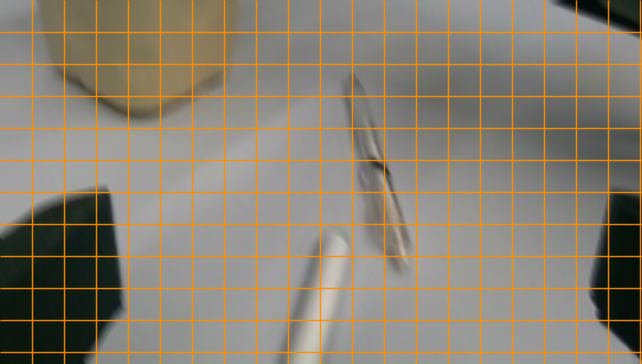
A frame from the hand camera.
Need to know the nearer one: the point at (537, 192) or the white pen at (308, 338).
the white pen at (308, 338)
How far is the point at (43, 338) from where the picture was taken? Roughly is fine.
7 cm
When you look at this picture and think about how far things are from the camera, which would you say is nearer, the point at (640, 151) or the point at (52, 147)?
the point at (52, 147)
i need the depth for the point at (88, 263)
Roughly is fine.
8 cm
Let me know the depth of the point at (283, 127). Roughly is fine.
28 cm
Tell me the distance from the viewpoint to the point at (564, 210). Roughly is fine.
28 cm
